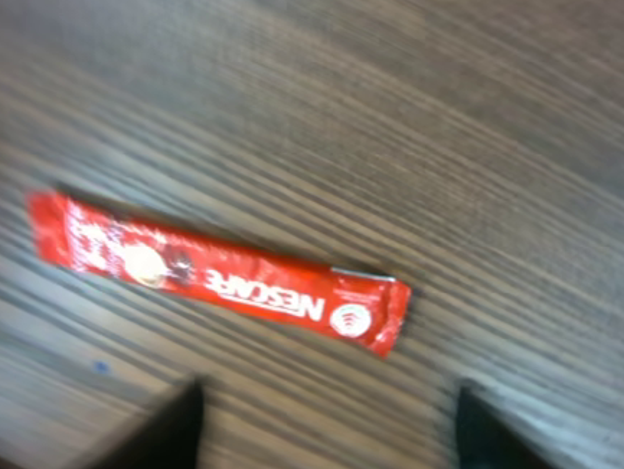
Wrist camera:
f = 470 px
The point at (458, 158) appears at a camera distance of 167 millimetres.
The direct distance between the point at (401, 410) and the point at (365, 212) works out to 93 millimetres.
The point at (201, 199) is at a depth of 189 millimetres.
The camera depth at the point at (56, 0) is 172 millimetres.
Seen from the camera, the point at (401, 410) lies at a depth of 208 millimetres.
